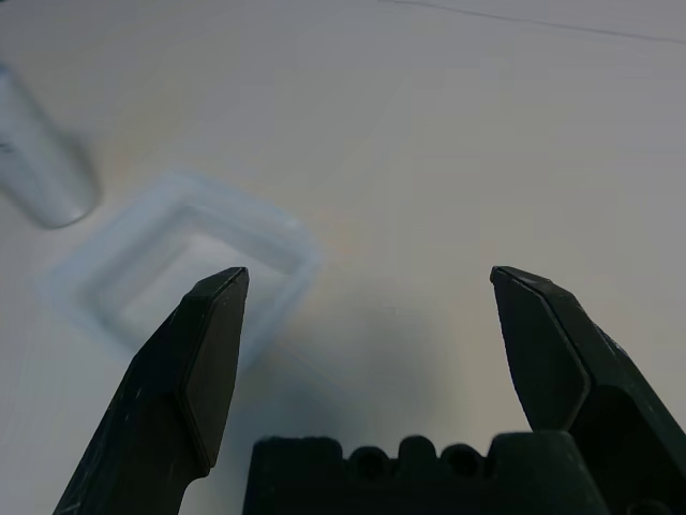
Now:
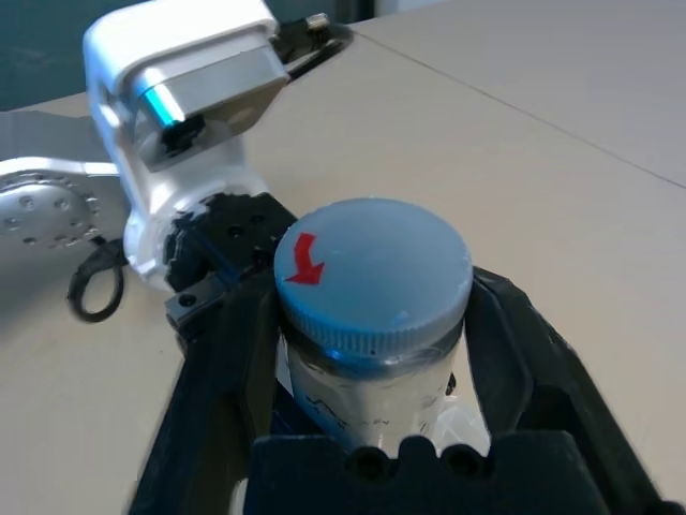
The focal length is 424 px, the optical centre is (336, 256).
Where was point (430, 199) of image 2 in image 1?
[204, 78]
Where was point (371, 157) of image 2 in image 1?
[147, 64]
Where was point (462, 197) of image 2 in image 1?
[232, 68]
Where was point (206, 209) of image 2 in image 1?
out of view
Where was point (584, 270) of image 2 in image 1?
[336, 86]
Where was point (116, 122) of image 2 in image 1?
out of view
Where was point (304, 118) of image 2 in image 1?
[78, 53]
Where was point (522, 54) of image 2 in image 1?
out of view
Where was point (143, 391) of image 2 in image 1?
out of view
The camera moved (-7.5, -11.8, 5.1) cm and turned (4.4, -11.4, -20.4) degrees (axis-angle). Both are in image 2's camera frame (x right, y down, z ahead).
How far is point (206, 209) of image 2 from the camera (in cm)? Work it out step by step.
In image 1: out of view, so can't triangulate
Depth ≈ 18.3 cm
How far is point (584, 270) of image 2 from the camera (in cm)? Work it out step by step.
In image 1: (336, 86)
Lens distortion: small
With the camera's turn undone = (336, 86) rotated by (-4.4, 11.4, 20.4) degrees = (473, 143)
Shift in y = 143 − 270 = -127 px
Pixels from centre = 143 − 256 = -113 px
Depth = (focal length × move down − pixels from centre × move ahead) ÷ shift = (424 × (-11.8) − (-113) × 5.1) ÷ (-127) = (-5003.2 − (-576.3)) ÷ (-127) = -4426.9 ÷ (-127) = 34.9 cm
